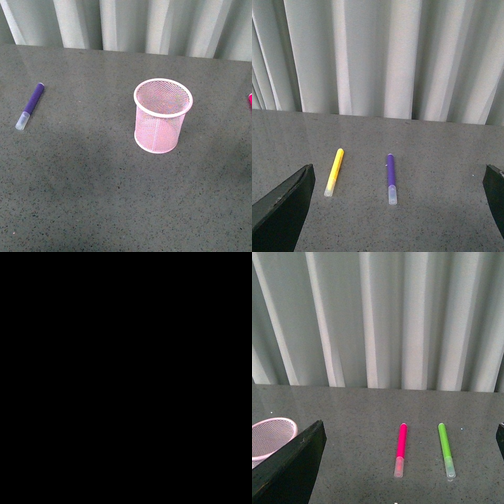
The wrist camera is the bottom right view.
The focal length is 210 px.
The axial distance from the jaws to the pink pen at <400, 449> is 220 millimetres.
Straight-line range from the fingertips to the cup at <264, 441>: 352 millimetres.
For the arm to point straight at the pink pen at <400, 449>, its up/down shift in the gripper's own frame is 261 millimetres down.
